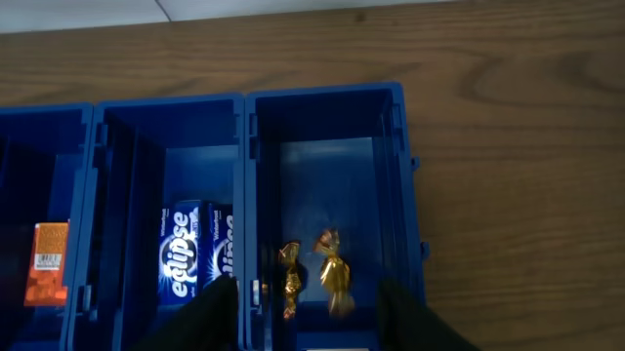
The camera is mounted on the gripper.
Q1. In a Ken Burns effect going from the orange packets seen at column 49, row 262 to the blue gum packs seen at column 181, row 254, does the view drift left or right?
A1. Right.

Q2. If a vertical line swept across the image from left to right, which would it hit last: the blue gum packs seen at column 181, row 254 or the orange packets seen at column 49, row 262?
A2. The blue gum packs.

